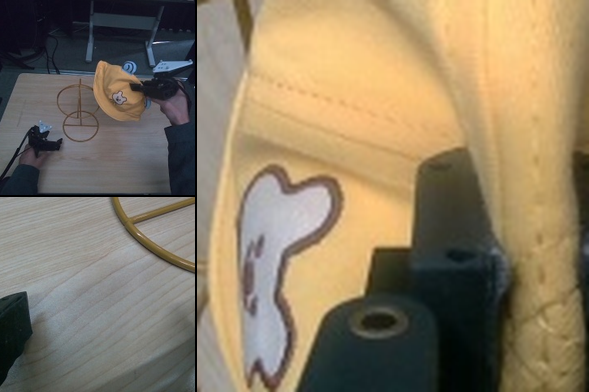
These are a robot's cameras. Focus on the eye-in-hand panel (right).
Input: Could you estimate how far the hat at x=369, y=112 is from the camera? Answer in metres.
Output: Approximately 0.127 m
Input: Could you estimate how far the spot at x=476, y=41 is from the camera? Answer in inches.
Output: Approximately 3.4 in
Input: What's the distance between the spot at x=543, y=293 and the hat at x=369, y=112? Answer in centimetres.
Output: Approximately 5.6 cm
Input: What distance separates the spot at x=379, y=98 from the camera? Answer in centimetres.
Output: Approximately 12.6 cm
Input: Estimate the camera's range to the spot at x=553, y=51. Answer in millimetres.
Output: Approximately 83 mm
